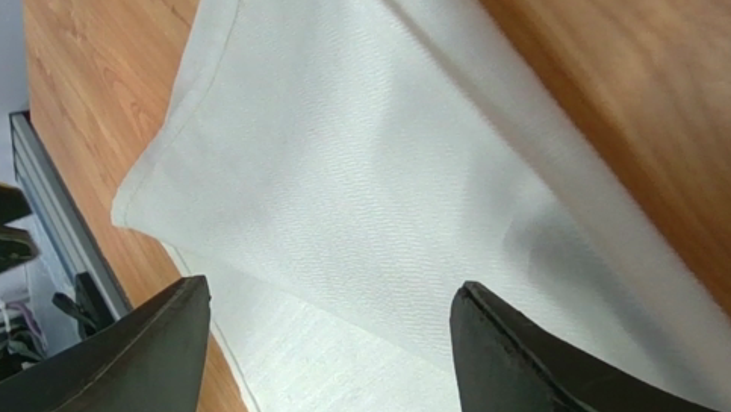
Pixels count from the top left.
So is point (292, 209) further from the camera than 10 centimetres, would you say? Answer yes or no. Yes.
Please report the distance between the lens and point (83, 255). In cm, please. That's 55.0 centimetres.
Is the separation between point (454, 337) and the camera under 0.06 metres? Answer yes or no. No.
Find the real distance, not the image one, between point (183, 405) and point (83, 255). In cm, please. 47.6 centimetres or so.
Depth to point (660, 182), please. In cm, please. Close to 14.1 centimetres.
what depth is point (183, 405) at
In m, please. Approximately 0.122 metres.
